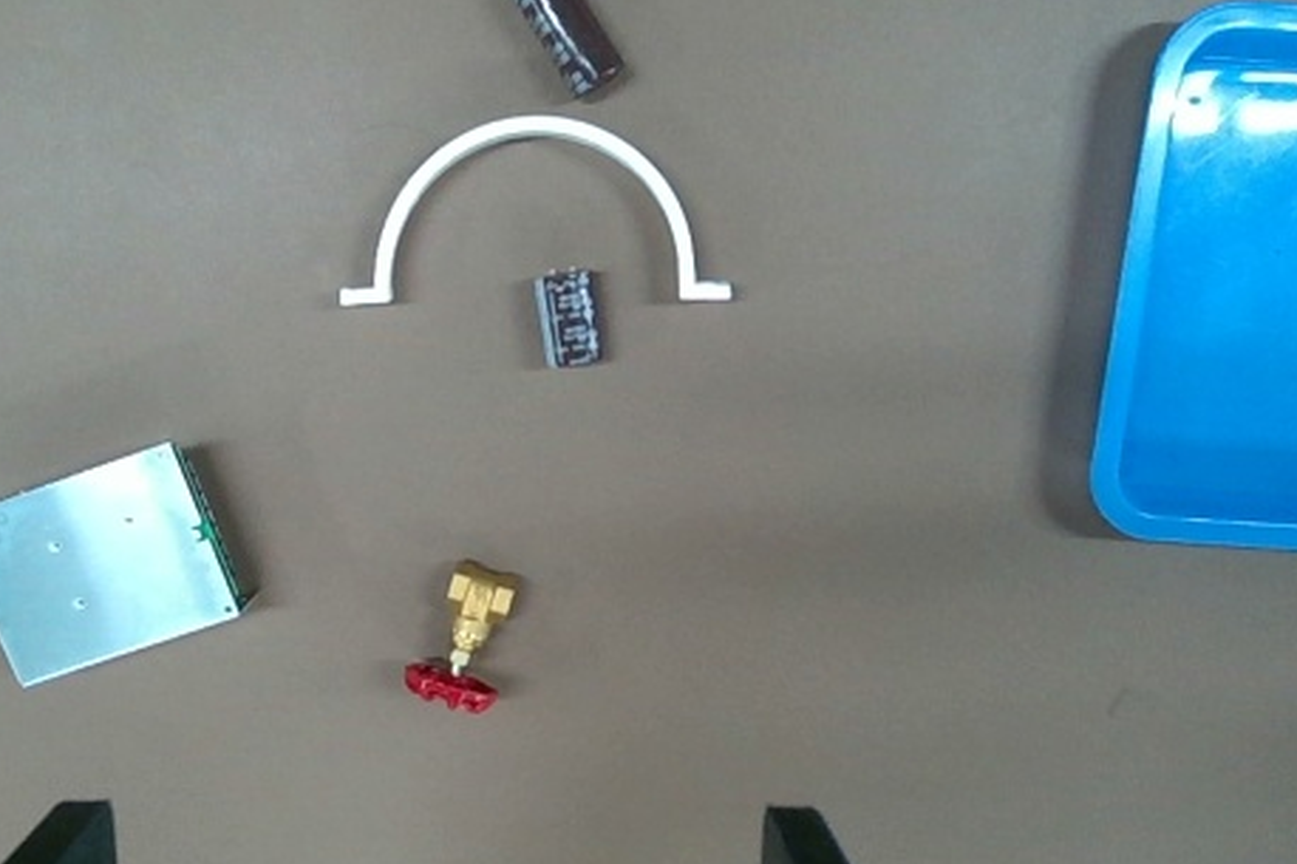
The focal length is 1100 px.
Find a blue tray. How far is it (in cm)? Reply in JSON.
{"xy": [1250, 432], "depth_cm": 58.2}
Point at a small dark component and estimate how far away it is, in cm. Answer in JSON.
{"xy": [550, 1], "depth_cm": 52.7}
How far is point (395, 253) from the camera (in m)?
0.577
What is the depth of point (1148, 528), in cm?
56.3
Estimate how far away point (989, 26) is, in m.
0.549
